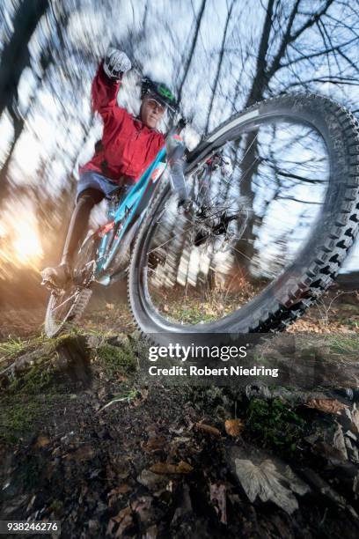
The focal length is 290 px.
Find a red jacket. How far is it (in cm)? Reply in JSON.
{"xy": [120, 136], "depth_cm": 176.1}
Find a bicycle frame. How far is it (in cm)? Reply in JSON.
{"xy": [140, 200], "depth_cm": 155.4}
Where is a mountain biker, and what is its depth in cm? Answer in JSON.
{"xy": [114, 150], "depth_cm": 174.8}
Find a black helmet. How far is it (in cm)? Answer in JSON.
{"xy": [157, 92], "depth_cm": 157.7}
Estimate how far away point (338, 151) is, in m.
0.894
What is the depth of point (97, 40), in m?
2.501
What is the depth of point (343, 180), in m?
0.868
